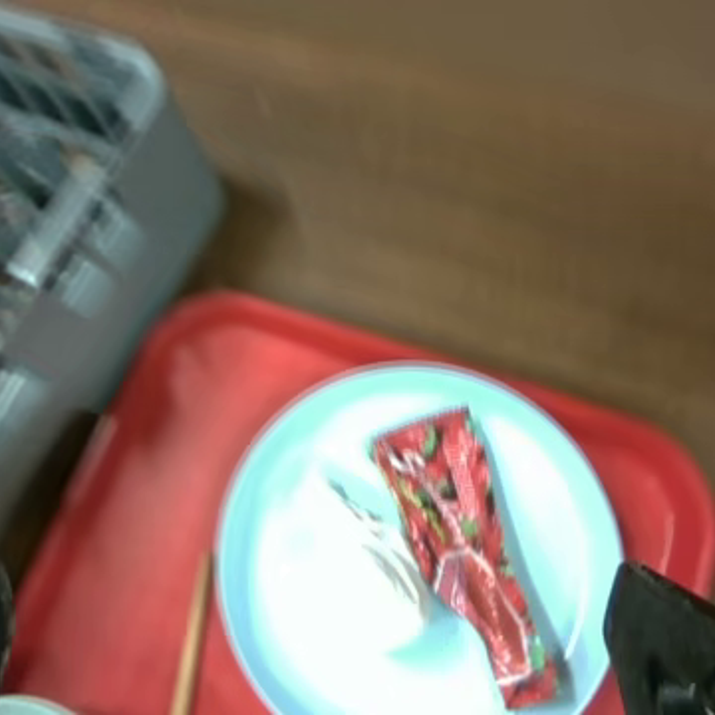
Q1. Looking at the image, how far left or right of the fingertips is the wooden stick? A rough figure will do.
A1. Left: 59 millimeters

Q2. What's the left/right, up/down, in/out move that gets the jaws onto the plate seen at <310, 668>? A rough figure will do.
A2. Right: 1 millimeter, then down: 190 millimeters, then forward: 143 millimeters

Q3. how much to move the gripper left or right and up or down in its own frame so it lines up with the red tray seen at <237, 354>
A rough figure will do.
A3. Left: 42 millimeters, then down: 81 millimeters

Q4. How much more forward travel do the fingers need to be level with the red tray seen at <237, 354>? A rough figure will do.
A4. 262 millimeters

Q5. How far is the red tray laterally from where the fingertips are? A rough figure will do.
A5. Left: 42 millimeters

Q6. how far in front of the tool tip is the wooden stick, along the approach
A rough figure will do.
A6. 148 millimeters

